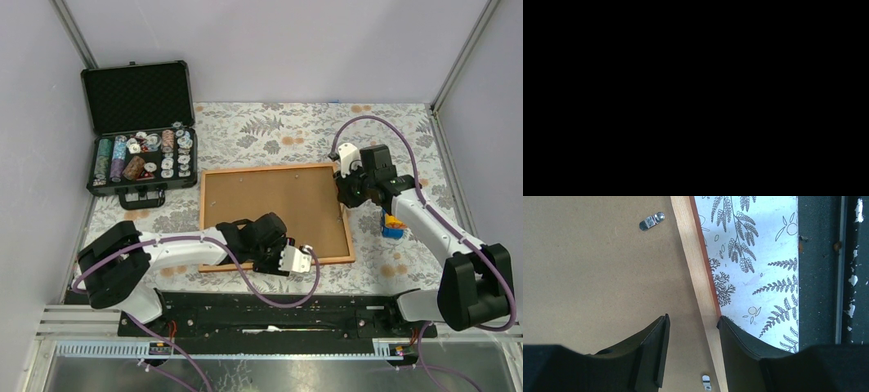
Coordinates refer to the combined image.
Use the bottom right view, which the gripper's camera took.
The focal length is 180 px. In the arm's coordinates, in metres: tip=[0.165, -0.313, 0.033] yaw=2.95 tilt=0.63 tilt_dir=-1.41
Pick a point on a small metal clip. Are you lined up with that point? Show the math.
Small metal clip: at (651, 221)
Going straight down, the gripper lands at: (698, 311)
Offset right in the picture ≈ -0.039 m
Offset up in the picture ≈ 0.078 m
Picture right, in the arm's axes = (cos(yaw), sin(yaw)) = (cos(2.95), sin(2.95)) = (-0.982, 0.190)
Picture up, in the arm's axes = (-sin(yaw), cos(yaw)) = (-0.190, -0.982)
Move = offset right × picture right + offset up × picture up = -0.039 × (-0.982, 0.190) + 0.078 × (-0.190, -0.982) = (0.023, -0.084) m
Target = tip + move = (0.165, -0.313) + (0.023, -0.084) = (0.188, -0.397) m
Distance to move = √(0.023² + (-0.084)²) = 0.087 m
Lined up (within 0.02 m)? 0.087 ≥ 0.02, so no
